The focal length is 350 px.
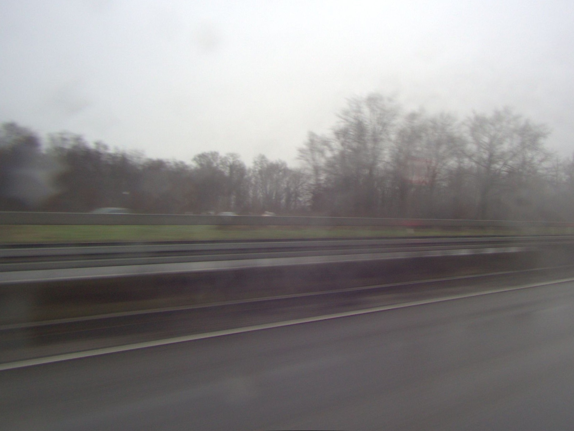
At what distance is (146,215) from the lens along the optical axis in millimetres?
6239

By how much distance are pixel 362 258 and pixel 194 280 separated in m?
4.75

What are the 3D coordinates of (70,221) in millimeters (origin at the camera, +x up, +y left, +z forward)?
(-88, 3358, 5711)

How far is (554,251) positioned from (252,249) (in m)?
9.92

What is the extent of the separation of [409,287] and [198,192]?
476 centimetres

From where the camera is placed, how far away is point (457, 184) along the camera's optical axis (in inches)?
361

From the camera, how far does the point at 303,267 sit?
8.05 meters

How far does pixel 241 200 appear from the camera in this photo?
23.0ft

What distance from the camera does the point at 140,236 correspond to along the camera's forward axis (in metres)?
6.22

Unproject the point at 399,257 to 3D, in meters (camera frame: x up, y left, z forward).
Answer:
(-1.11, -3.09, 9.51)

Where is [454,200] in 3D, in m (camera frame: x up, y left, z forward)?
(0.39, -4.45, 9.10)

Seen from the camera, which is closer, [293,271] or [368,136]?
[293,271]

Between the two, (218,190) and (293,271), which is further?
(293,271)

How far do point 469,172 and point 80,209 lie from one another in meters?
8.64

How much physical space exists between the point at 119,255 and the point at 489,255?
429 inches

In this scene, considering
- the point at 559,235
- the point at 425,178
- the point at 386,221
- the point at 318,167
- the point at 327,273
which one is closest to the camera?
the point at 327,273

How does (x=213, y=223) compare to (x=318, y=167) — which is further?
(x=318, y=167)

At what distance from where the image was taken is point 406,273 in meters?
7.97

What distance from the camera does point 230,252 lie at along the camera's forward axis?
266 inches

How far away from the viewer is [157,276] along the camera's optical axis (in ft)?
20.2

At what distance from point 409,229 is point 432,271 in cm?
2024

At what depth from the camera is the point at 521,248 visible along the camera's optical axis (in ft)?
39.6

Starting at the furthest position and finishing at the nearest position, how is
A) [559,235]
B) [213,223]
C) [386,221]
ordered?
[559,235]
[386,221]
[213,223]
